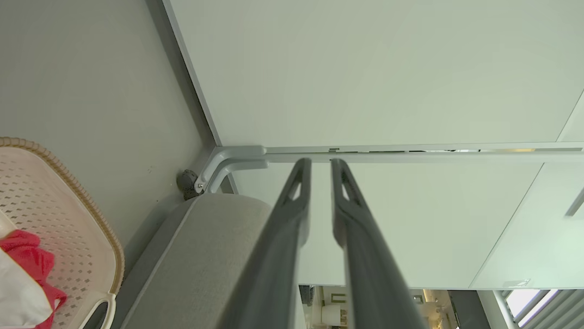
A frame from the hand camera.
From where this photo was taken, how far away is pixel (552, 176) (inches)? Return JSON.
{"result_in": 34.9}
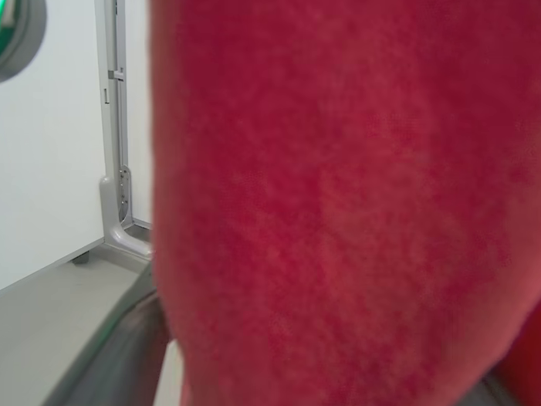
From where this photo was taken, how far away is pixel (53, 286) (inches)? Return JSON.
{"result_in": 36.7}
